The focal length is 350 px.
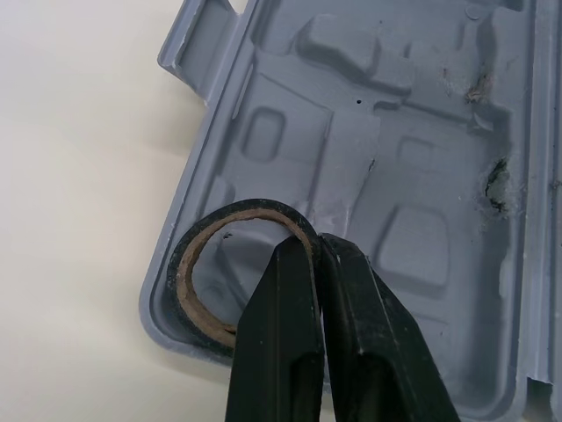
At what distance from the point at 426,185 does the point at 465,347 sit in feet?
0.196

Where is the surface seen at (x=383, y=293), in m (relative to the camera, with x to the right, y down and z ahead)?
(0.020, 0.016, 0.069)

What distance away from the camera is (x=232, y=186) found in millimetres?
123

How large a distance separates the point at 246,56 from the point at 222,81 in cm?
1.6

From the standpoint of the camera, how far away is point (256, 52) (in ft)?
0.452

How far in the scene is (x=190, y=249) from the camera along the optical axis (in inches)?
3.71

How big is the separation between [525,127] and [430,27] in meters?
0.060

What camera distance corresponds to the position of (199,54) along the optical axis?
0.116 metres

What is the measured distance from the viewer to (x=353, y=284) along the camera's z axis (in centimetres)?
6.9

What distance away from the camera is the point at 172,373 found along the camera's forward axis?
0.370 feet

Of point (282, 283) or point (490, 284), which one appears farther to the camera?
point (490, 284)

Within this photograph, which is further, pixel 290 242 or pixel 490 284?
pixel 490 284

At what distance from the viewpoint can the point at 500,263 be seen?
12.2 cm

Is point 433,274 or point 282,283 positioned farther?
point 433,274

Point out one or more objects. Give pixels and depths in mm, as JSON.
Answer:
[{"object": "black tape roll", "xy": [186, 280], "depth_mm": 92}]

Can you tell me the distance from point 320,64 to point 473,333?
0.116 metres

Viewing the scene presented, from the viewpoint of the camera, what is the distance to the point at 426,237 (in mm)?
127

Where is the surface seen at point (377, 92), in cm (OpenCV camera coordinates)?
(3.8, -4.9, 14.0)
